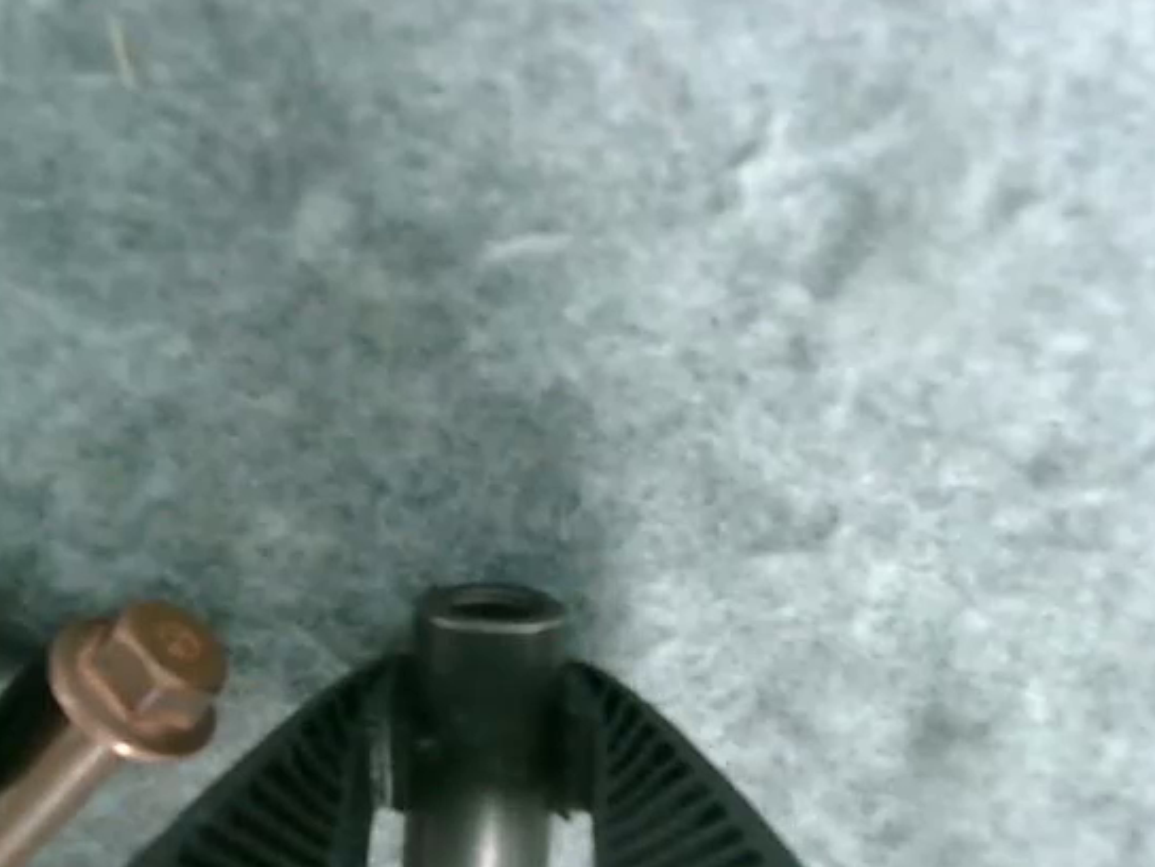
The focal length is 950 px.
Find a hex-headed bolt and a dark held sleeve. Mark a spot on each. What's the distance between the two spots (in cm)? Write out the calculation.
Hex-headed bolt: pixel (139, 681), depth ≈ 10.5 cm
Dark held sleeve: pixel (478, 817), depth ≈ 10.8 cm
Difference in the image plane ≈ 4.0 cm
Depth difference = 10.8 − 10.5 = 0.3 cm
Straight-line distance = √(difference in the image plane² + depth difference²) = √(4.0² + 0.3²) = 4.0 cm
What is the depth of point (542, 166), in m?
0.11
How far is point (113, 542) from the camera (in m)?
0.12
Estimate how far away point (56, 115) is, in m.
0.11
